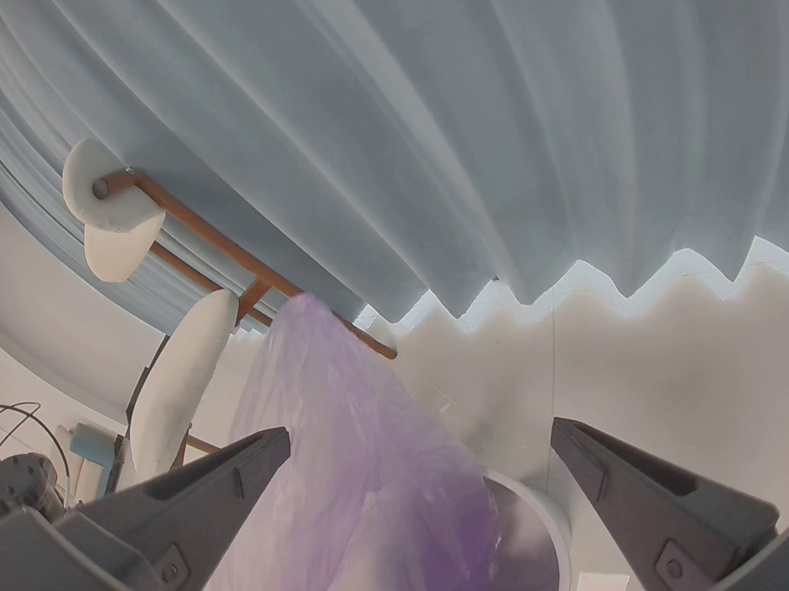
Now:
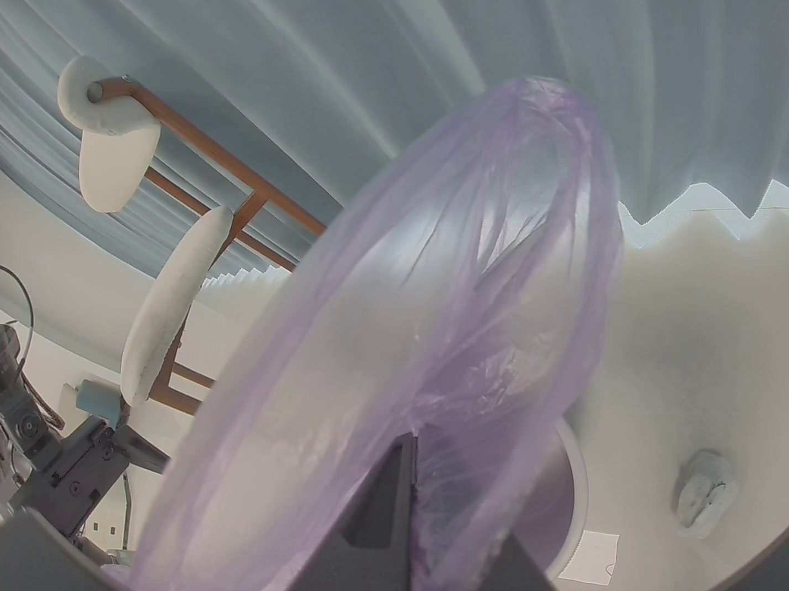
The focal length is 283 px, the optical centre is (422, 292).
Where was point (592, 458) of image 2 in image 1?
[589, 522]
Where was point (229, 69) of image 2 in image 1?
[230, 159]
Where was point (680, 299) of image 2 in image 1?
[668, 365]
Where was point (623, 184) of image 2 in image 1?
[607, 265]
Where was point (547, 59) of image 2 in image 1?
[532, 153]
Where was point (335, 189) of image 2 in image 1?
[336, 269]
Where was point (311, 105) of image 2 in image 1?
[310, 194]
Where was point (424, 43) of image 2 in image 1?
[415, 141]
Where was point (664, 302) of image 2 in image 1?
[652, 369]
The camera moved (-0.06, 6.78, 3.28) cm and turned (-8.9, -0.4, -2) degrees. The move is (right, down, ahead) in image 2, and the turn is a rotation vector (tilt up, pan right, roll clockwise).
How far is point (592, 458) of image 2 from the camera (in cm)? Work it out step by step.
In image 1: (589, 522)
Lens distortion: too large to triangulate
Depth by eye ~ 33.9 cm
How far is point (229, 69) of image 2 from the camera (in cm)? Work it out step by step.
In image 1: (230, 159)
Lens distortion: too large to triangulate
Depth by eye ~ 33.6 cm
